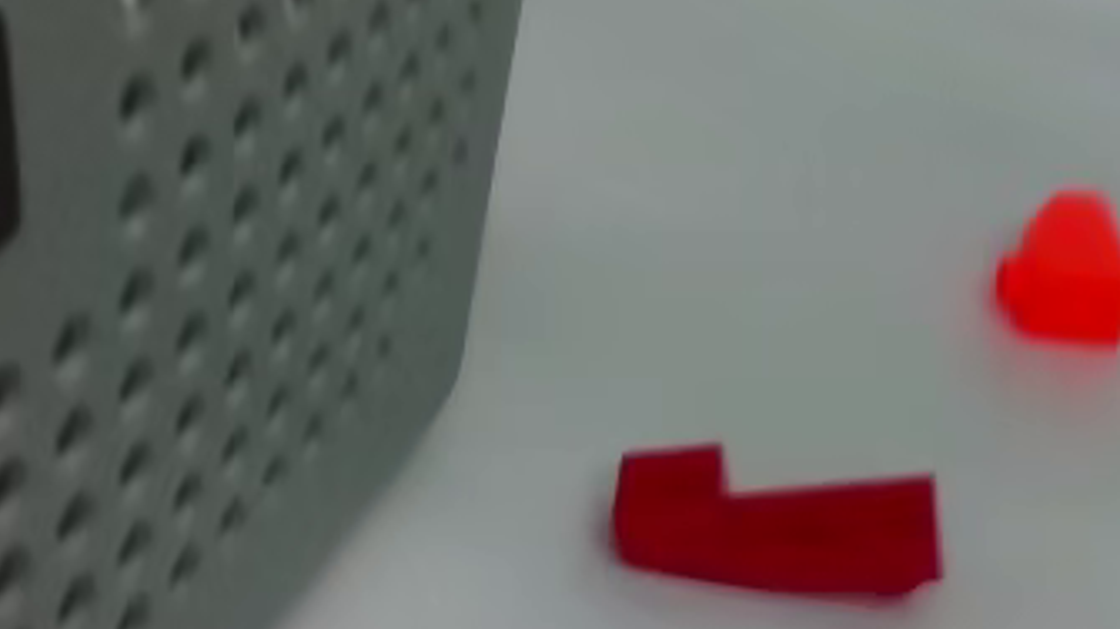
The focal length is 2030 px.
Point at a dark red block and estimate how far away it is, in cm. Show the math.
Location: (857, 540)
Opposite edges: (617, 499), (937, 549)
Apparent size = √((937 - 617)² + (549 - 499)²) = 324 px
Physical size ≈ 4.8 cm
Depth = focal length × physical size / apparent size = 2030 × 4.8 / 324 = 30.1 cm
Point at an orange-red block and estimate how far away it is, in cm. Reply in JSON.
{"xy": [1068, 282], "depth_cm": 37.2}
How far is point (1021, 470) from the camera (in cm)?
34.1
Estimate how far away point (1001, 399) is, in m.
0.36
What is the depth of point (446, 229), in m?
0.28
